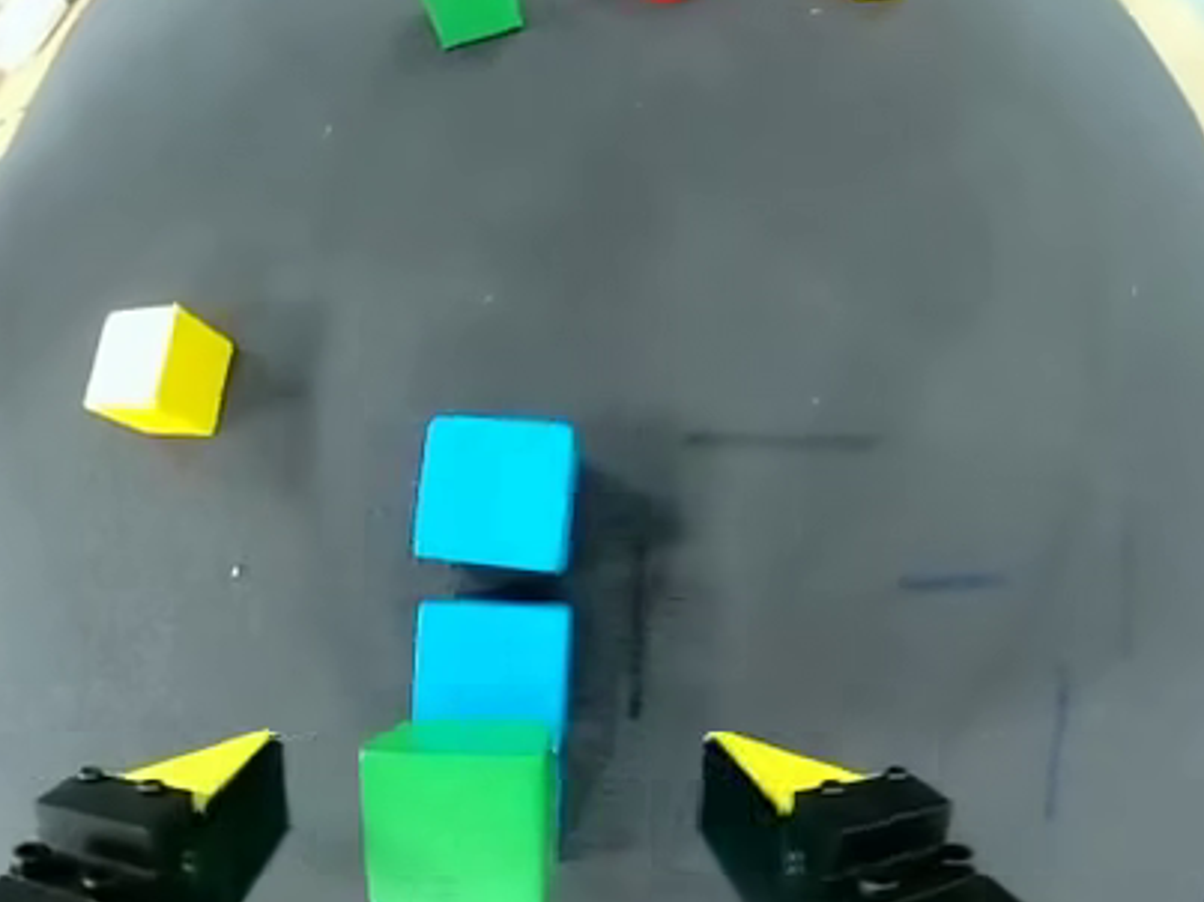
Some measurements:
For my lab report, what is the width of the blue cubes? No need to be exact. Use a full sentence.
Answer:
The width of the blue cubes is 3 cm.
How far into the scene is the green cube, counting from the camera? No need to be exact. Use a full sentence.
Answer:
The green cube has a depth from the camera of 9 cm.
Estimate, in the real 3D scene, the distance from the green cube seen at (464, 819) to the blue cubes seen at (494, 491). No need to be exact. Use a full sentence.
Answer:
Between the green cube and the blue cubes, the distance is 6 cm.
